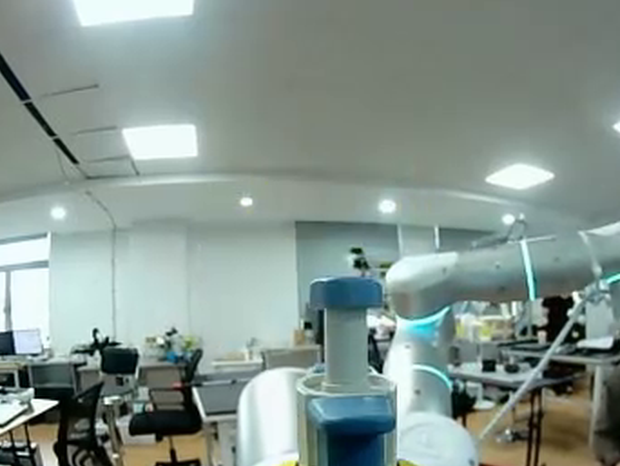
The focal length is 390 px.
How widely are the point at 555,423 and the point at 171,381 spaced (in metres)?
3.814

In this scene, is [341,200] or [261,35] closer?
[261,35]

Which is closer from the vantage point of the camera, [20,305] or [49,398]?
[49,398]

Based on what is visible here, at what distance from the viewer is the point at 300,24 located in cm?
185.2

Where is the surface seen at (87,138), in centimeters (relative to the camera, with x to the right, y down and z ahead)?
(-178.7, -85.7, 270.6)

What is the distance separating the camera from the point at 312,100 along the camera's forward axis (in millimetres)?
2682

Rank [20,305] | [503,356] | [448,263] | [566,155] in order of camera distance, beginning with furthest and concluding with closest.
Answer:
1. [20,305]
2. [503,356]
3. [566,155]
4. [448,263]

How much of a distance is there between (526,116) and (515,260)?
9.052 ft

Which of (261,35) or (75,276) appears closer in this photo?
(261,35)

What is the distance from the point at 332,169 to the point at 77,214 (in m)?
3.128

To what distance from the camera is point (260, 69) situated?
2.261 m

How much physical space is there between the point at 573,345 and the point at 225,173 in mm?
3748

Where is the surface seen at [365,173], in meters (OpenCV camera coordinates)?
(0.587, -0.664, 4.152)

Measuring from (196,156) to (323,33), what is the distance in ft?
6.285

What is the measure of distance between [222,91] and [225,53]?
42.7cm

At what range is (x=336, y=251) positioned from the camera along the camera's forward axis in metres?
5.792

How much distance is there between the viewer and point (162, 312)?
4739mm

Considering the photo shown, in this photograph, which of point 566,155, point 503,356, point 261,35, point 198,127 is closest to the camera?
point 261,35

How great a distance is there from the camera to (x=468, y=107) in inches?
105.64

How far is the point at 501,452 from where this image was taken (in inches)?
95.70

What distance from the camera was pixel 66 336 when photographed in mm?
4397

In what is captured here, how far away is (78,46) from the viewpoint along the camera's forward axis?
165.8 centimetres

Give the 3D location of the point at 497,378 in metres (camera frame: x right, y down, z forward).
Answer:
(1.127, 0.833, 1.989)
